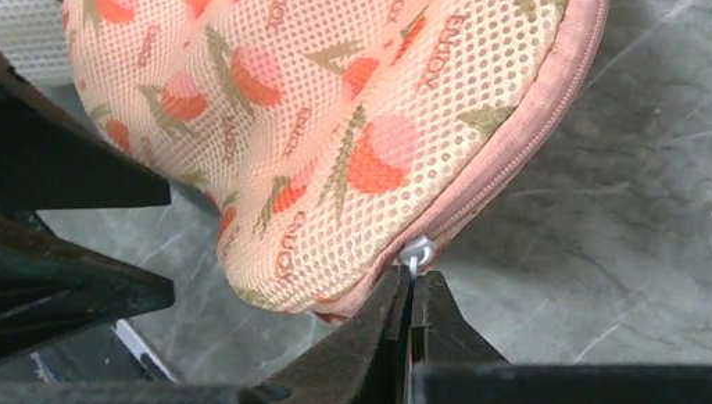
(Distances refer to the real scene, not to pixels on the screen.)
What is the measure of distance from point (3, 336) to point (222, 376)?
10.5 centimetres

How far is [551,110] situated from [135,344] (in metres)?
0.292

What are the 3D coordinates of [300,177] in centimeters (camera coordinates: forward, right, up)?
(17.9, -1.5, 0.7)

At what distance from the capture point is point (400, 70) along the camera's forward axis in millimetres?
162

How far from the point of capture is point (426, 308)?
10.8 centimetres

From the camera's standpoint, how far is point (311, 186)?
169 mm

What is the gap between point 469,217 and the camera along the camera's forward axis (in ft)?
0.471

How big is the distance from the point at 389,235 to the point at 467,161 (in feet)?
0.085

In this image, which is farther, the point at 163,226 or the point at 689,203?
the point at 163,226

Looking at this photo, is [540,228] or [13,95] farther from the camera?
[13,95]

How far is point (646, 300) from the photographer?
0.643 feet

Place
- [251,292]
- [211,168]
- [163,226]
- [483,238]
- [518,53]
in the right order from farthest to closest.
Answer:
[163,226]
[211,168]
[483,238]
[251,292]
[518,53]

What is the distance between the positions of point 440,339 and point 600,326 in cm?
13.5

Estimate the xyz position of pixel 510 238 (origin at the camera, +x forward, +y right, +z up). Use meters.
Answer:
(0.229, 0.060, -0.014)

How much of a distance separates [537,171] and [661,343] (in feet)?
0.250

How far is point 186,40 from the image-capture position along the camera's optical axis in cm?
28.3

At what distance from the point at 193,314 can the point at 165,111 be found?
0.109 metres

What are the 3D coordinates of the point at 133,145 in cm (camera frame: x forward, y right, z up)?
(30.5, -10.5, 2.7)

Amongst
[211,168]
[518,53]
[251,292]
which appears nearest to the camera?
[518,53]

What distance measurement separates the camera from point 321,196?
16.3 centimetres

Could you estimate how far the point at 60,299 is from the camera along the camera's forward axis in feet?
0.781

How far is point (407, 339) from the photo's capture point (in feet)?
0.341

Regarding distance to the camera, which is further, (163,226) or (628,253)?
(163,226)
